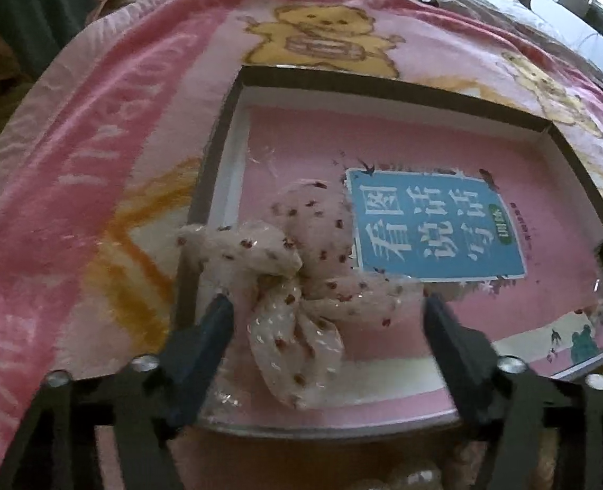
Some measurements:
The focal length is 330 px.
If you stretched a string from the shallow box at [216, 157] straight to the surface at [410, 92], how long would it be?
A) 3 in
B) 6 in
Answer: B) 6 in
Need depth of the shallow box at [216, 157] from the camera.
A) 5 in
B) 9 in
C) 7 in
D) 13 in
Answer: C) 7 in
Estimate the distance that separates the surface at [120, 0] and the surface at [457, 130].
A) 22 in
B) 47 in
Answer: A) 22 in
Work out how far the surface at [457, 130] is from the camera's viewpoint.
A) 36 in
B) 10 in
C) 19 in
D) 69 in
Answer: B) 10 in
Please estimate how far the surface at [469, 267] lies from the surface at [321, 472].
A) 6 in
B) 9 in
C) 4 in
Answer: A) 6 in
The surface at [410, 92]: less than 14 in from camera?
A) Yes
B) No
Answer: A) Yes
